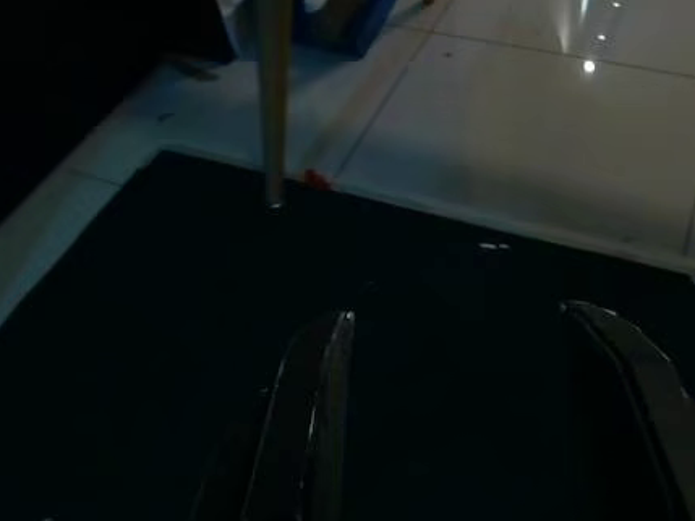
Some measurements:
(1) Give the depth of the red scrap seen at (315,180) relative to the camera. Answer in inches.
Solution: I'd estimate 45.1 inches.
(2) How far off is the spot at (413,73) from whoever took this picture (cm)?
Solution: It's roughly 127.9 centimeters from the lens.
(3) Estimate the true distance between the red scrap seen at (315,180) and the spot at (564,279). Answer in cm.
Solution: About 45.3 centimeters, straight-line.
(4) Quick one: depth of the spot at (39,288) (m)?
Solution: 1.107 meters, roughly.
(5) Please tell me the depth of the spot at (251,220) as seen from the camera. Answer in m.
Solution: Somewhere near 1.111 meters.
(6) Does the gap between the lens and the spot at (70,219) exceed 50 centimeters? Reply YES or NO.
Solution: YES
